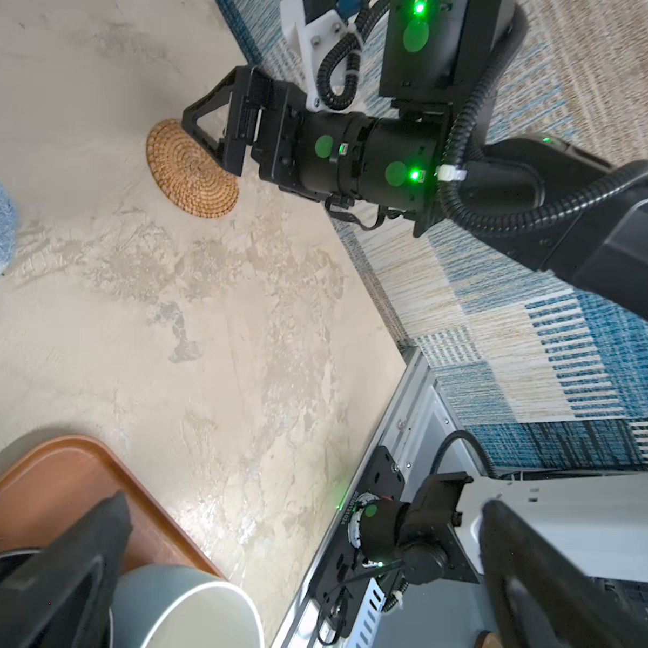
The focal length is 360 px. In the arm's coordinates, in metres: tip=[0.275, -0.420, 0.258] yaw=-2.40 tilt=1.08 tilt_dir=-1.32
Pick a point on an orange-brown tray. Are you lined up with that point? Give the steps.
Orange-brown tray: at (68, 473)
Going straight down, the gripper lands at: (71, 502)
Error right in the image ≈ -0.006 m
Error up in the image ≈ 0.017 m
Image right, in the arm's axes = (cos(yaw), sin(yaw)) = (cos(-2.40), sin(-2.40)) = (-0.737, -0.675)
Image up, in the arm's axes = (-sin(yaw), cos(yaw)) = (0.675, -0.737)
Move = error right · image right + error up · image up = -0.006 · (-0.737, -0.675) + 0.017 · (0.675, -0.737) = (0.016, -0.008) m
New position = tip + move = (0.275, -0.420) + (0.016, -0.008) = (0.291, -0.428) m
Distance to move = √(0.016² + (-0.008)²) = 0.018 m
Lined up (within 0.02 m)? 0.018 < 0.02, so yes
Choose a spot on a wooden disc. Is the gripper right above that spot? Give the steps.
Wooden disc: at (195, 183)
Going straight down, the gripper lands at: (71, 502)
Error right in the image ≈ 0.049 m
Error up in the image ≈ 0.289 m
Image right, in the arm's axes = (cos(yaw), sin(yaw)) = (cos(-2.40), sin(-2.40)) = (-0.737, -0.675)
Image up, in the arm's axes = (-sin(yaw), cos(yaw)) = (0.675, -0.737)
Move = error right · image right + error up · image up = 0.049 · (-0.737, -0.675) + 0.289 · (0.675, -0.737) = (0.159, -0.246) m
New position = tip + move = (0.275, -0.420) + (0.159, -0.246) = (0.434, -0.666) m
Distance to move = √(0.159² + (-0.246)²) = 0.293 m
Lined up (within 0.02 m)? 0.293 ≥ 0.02, so no
